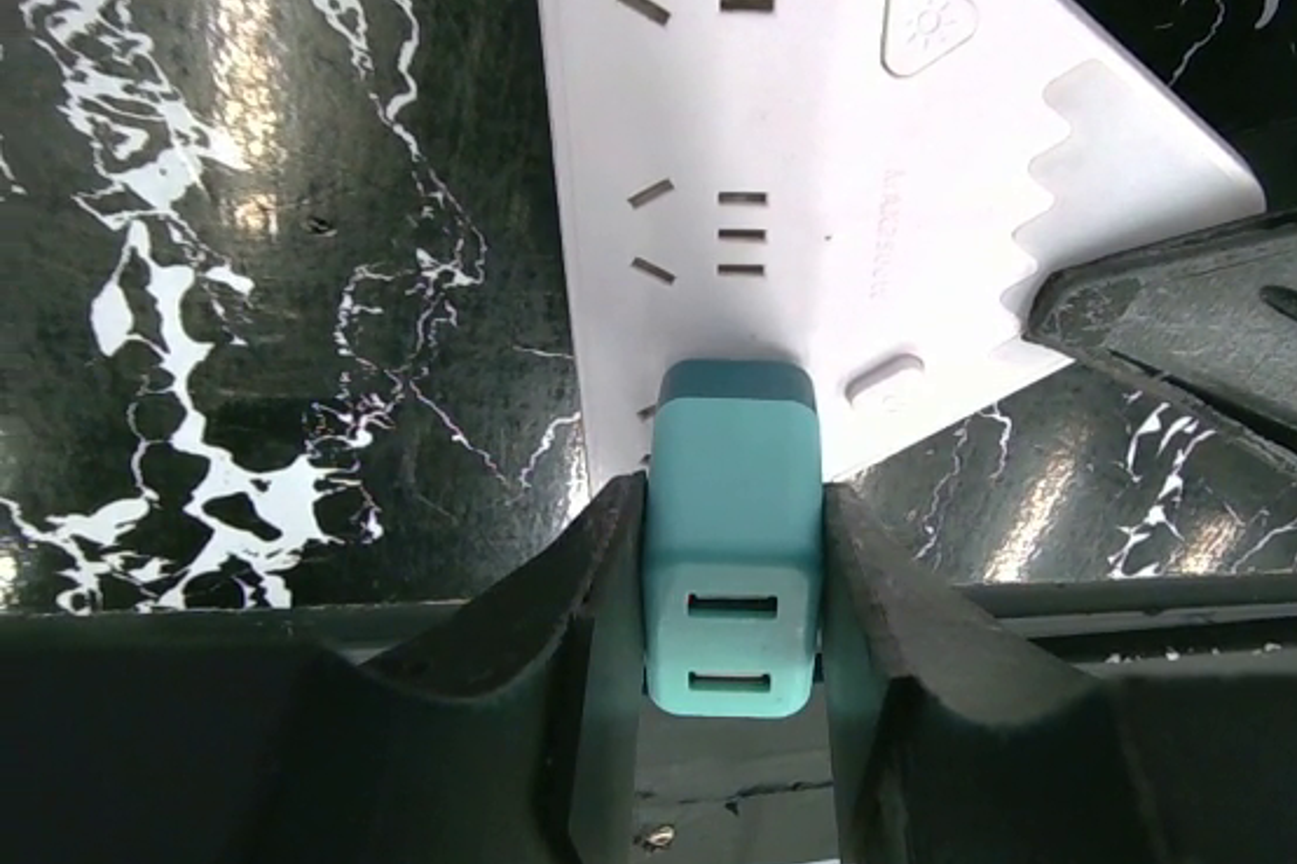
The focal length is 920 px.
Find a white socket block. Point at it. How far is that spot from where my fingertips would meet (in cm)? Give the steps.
Where the fingertips would meet: at (740, 488), depth ~ 14.9 cm
White socket block: at (839, 125), depth ~ 13.5 cm
Ahead = object depth - fingertip depth = 13.5 - 14.9 = -1.4 cm
Right of the fingertips ~ 1.5 cm
Down from the fingertips ~ -5.5 cm
Straight-line distance = sqrt(ahead**2 + right**2 + down**2) = sqrt((-1.4)**2 + 1.5**2 + (-5.5)**2) = 5.9 cm
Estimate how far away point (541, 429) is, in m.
0.209
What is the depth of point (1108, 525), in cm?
28.6
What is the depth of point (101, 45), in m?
0.141
